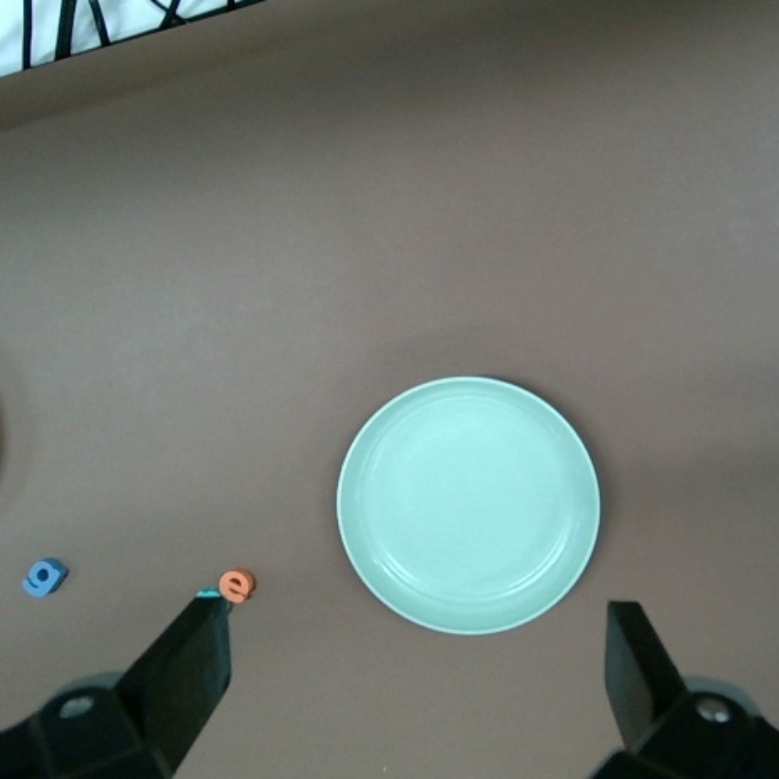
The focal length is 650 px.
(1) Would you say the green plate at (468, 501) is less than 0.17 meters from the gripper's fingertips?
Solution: No
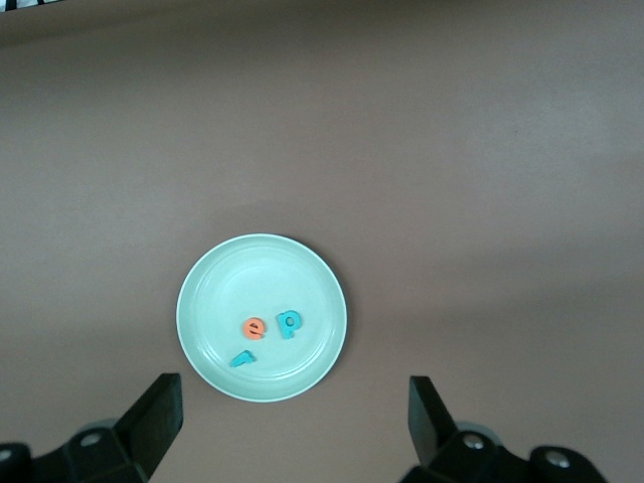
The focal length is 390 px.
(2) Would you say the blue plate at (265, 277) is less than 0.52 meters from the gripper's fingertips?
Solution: Yes
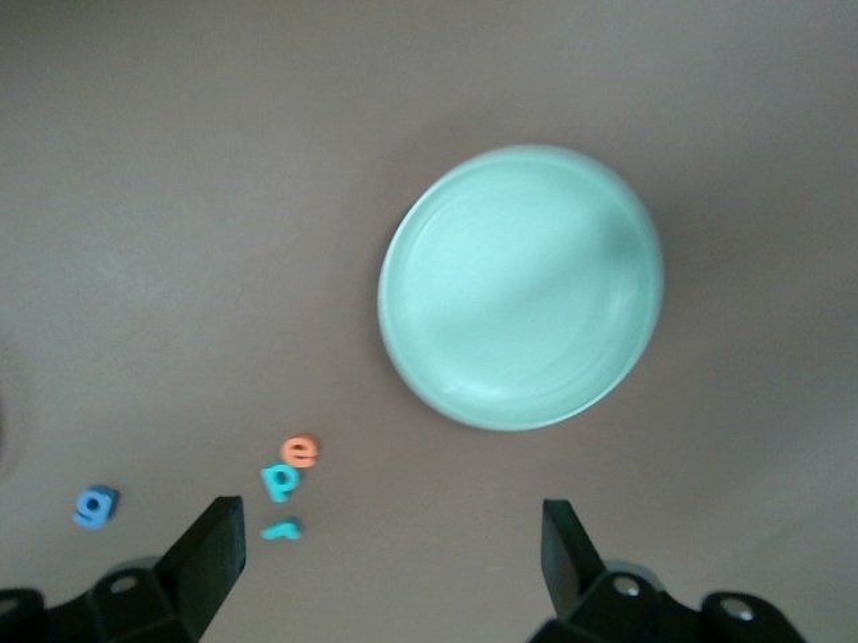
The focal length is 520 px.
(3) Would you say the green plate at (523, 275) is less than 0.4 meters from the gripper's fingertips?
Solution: Yes
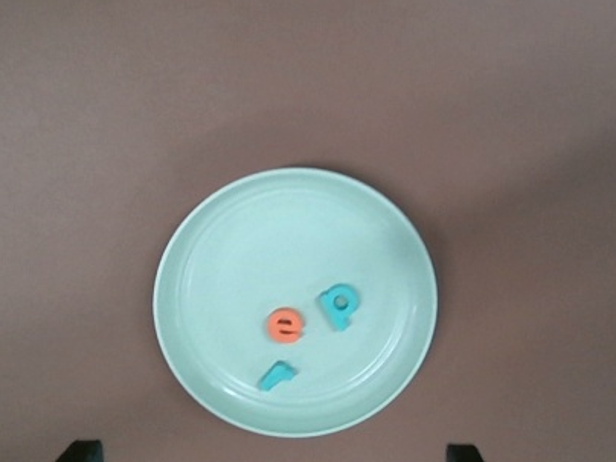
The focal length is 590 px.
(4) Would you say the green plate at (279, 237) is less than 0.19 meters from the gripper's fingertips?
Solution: No
